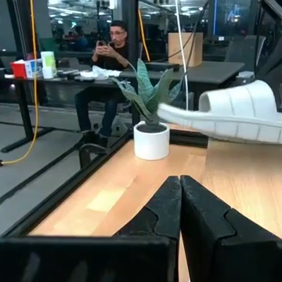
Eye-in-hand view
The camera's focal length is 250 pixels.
### How far are the fingers' ends from the shelf board located at <280, 184> in millimeters? Digits only.
226

